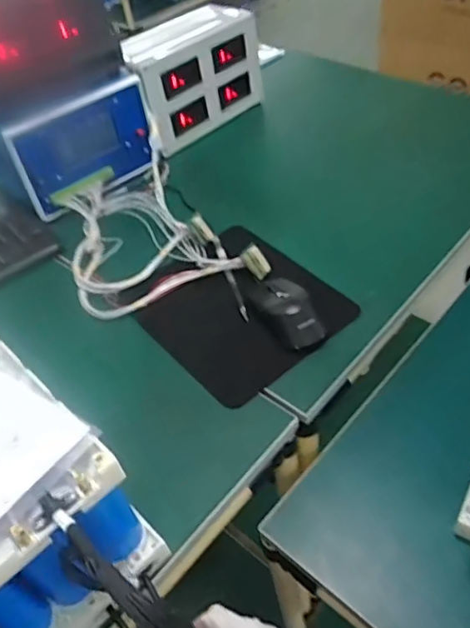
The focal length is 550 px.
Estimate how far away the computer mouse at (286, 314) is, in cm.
64.3
